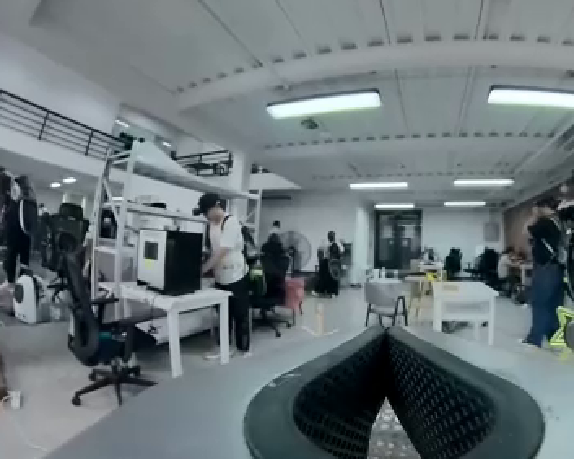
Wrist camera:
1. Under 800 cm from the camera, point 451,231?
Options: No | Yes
Yes
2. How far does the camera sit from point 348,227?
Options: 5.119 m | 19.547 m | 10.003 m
5.119 m
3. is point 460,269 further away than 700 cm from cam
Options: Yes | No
No
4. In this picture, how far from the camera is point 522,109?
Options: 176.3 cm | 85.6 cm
176.3 cm
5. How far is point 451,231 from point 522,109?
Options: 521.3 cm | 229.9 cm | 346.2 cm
346.2 cm
